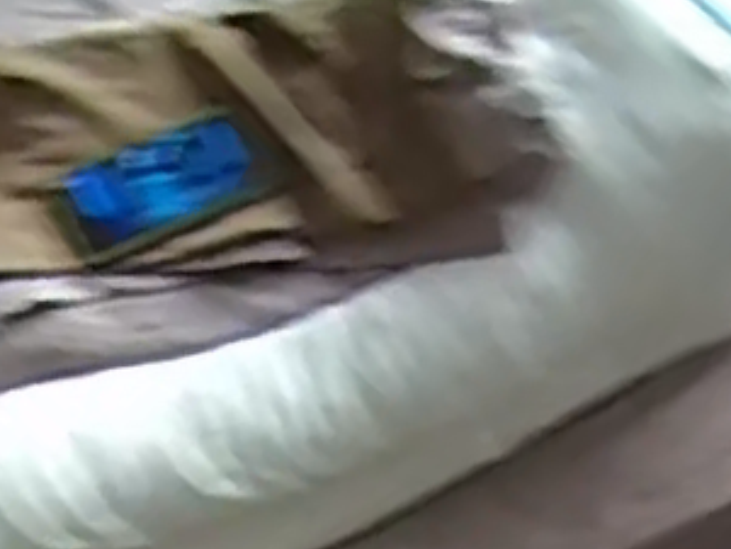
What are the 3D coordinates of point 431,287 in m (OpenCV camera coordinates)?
(0.048, 0.010, 1.169)

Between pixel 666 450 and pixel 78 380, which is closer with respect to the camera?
pixel 78 380

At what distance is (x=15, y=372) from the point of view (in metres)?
1.117

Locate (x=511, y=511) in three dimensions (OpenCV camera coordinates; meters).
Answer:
(0.112, 0.182, 1.218)

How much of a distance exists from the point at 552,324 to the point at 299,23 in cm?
30.6

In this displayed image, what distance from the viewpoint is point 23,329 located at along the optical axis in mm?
1127

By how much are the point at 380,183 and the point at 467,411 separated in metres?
0.185

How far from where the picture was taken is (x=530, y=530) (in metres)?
1.229

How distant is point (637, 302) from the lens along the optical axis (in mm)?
1214

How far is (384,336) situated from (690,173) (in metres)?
0.263

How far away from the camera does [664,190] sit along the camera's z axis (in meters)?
1.190

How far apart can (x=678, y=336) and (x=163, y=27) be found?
472 mm

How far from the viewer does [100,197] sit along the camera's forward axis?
117.3 cm

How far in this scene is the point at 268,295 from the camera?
1.201 m

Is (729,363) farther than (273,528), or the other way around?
(729,363)

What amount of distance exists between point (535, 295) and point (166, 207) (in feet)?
0.940

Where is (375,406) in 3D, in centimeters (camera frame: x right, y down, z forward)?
(0.7, 9.7, 117.0)

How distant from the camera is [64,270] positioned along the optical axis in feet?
3.831

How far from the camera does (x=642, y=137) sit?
1191 millimetres

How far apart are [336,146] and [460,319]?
0.168m
